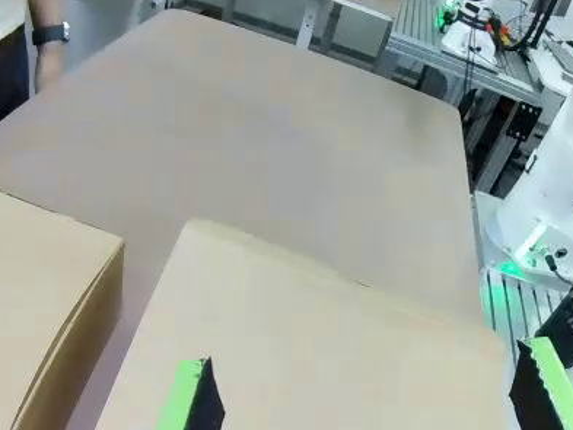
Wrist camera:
Q: Looking at this photo, what's the depth of point column 185, row 147? Roughly is fine.
A: 639 millimetres
Q: camera to point column 360, row 363 distance pls
Roughly is fine.
A: 372 millimetres
Q: How far from the camera would you say point column 207, row 311 is? Roughly is fine.
A: 382 millimetres
Q: What distance is point column 140, row 270 from the camera at? Roughly is fine.
A: 470 millimetres
